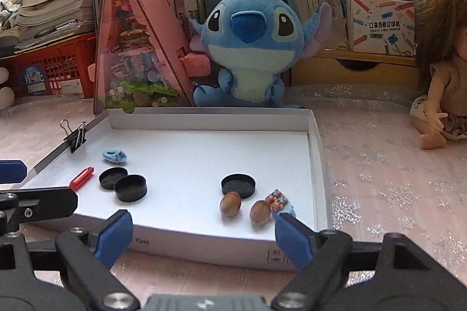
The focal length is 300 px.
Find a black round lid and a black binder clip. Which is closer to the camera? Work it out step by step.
Black round lid: at (242, 184), depth ≈ 28.8 cm
Black binder clip: at (75, 137), depth ≈ 36.1 cm
Compare the depths: 28.8 < 36.1
Closer to the camera: black round lid
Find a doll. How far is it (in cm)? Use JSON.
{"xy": [453, 101], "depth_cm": 32.0}
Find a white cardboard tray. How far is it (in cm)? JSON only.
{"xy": [184, 149], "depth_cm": 36.9}
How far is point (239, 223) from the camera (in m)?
0.249
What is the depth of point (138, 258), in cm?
22.2
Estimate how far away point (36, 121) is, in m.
0.514
